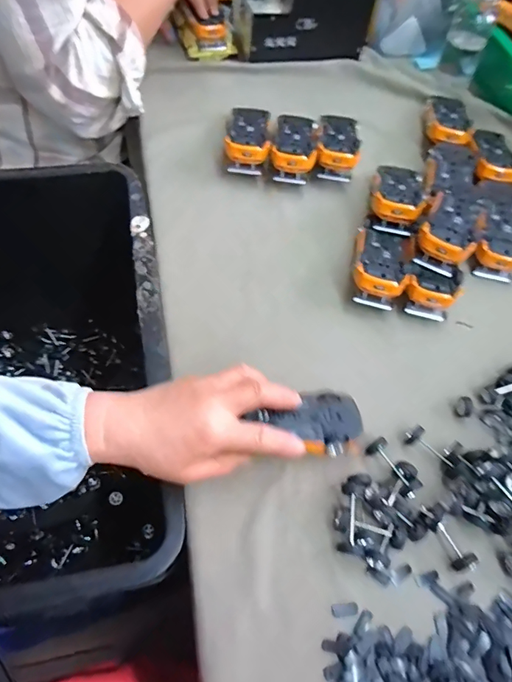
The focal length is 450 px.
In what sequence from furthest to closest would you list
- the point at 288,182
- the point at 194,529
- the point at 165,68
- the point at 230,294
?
1. the point at 165,68
2. the point at 288,182
3. the point at 230,294
4. the point at 194,529

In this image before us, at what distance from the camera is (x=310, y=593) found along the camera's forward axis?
0.338 meters

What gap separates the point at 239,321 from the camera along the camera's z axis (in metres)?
0.463

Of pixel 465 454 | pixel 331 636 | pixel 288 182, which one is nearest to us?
pixel 331 636

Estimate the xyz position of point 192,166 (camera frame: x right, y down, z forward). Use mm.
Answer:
(-79, -217, 570)

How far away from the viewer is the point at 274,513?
360 millimetres

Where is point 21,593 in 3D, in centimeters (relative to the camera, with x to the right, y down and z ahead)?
(-17.6, 19.0, 32.9)

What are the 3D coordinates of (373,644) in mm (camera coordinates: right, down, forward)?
(85, 221, 322)

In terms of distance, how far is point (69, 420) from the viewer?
318 mm

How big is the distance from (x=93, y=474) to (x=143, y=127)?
482mm

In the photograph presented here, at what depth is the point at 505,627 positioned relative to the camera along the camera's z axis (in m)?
0.334

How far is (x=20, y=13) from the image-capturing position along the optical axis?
1.558 feet

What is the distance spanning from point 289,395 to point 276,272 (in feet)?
0.556

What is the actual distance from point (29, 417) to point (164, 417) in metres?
0.092

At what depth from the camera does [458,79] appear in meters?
0.709

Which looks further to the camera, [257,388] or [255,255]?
[255,255]

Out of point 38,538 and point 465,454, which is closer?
point 465,454

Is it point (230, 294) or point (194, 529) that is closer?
point (194, 529)

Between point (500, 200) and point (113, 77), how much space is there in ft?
1.584

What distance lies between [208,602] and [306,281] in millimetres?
317

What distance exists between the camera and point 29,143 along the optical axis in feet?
2.135

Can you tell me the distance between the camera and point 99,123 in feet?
1.993

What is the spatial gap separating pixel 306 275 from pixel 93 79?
338 mm
